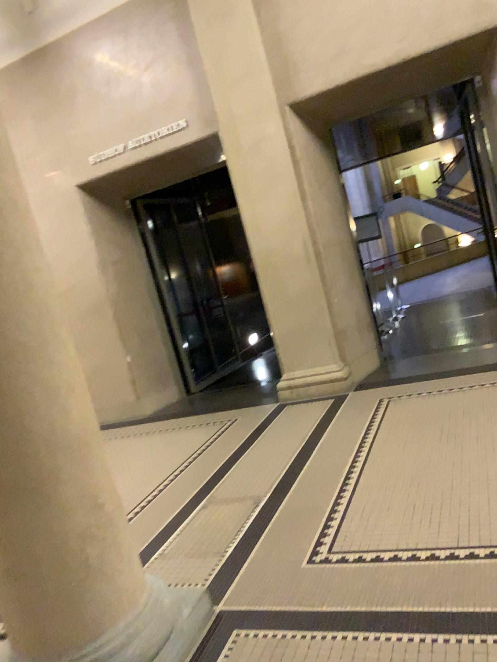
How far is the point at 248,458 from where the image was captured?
4082 millimetres

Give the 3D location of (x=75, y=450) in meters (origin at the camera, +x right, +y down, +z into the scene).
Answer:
(-0.61, 0.45, 1.98)

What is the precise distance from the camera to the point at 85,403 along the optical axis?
2064mm

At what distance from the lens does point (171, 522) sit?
10.8 feet

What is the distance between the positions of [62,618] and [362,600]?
1132 millimetres

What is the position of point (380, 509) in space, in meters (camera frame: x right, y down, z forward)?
(0.68, 0.95, 2.84)

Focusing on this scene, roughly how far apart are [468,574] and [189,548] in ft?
4.70

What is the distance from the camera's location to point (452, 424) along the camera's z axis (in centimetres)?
369

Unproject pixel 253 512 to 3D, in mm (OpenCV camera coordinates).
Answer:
(37, 1084, 3186)

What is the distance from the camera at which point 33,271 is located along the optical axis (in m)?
1.93

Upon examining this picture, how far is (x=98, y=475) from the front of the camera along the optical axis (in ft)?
6.76

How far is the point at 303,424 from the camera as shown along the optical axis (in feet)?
14.9

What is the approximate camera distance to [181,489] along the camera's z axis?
3.81 m

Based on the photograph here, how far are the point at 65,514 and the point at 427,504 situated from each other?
5.77 feet

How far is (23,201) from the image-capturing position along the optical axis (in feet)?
6.35

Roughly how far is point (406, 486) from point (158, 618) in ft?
5.02

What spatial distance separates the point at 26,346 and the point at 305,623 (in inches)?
58.2

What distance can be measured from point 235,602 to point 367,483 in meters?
1.12
